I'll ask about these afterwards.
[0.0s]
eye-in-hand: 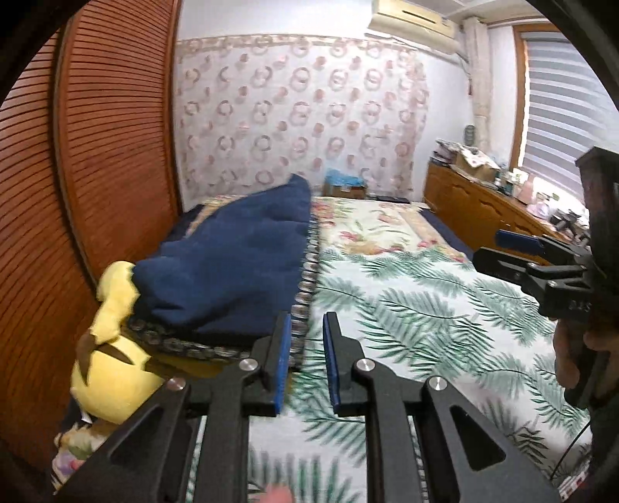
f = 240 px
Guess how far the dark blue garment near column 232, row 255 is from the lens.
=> 9.6 inches
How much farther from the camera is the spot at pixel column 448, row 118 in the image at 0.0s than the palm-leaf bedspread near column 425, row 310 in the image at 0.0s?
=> 56.8 inches
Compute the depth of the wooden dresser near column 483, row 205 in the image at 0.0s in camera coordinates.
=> 53.2 inches
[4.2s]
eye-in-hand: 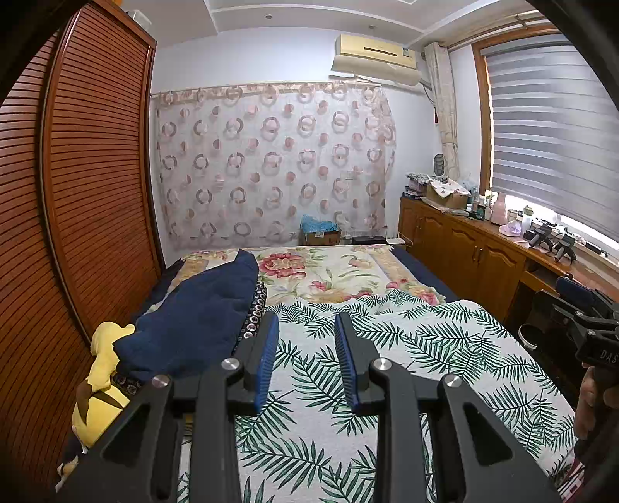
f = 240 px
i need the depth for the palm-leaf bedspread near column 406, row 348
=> 15.1 inches
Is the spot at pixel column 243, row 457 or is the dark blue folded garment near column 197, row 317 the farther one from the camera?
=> the dark blue folded garment near column 197, row 317
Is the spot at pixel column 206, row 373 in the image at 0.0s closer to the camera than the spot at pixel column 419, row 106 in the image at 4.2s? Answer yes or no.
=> yes
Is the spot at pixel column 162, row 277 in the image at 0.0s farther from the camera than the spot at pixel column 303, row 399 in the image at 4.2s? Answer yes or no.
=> no
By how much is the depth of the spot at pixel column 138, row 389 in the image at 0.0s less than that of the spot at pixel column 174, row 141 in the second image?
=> 56.6 inches
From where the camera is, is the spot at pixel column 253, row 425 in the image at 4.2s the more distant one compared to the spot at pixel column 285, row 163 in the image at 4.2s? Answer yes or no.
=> no
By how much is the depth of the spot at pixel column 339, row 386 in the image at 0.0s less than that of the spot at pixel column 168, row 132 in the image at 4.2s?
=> 62.8 inches
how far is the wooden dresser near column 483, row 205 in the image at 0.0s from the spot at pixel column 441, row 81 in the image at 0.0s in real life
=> 52.7 inches
